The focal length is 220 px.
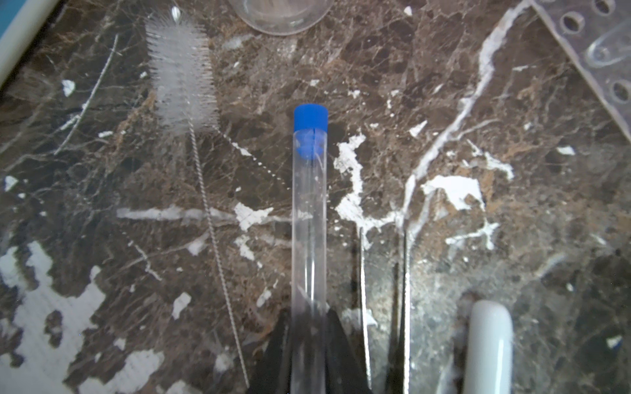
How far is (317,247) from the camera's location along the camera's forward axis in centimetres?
9.9

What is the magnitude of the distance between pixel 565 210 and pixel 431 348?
86mm

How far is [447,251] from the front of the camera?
101 millimetres

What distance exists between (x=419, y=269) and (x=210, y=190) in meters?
0.103

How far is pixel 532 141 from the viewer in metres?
0.106

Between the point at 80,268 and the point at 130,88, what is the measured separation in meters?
0.086

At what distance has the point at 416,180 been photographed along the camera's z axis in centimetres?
10.5

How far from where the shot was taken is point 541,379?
94mm

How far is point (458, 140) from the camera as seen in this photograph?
0.107m

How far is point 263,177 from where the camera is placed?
107mm

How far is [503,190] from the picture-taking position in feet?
0.341

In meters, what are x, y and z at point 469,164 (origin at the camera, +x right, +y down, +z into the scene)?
(0.078, -0.014, 0.106)

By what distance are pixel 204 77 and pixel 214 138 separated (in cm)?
3.1

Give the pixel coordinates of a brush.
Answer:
(182, 68)

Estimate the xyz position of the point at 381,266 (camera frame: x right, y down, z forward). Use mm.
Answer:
(34, 30, 101)
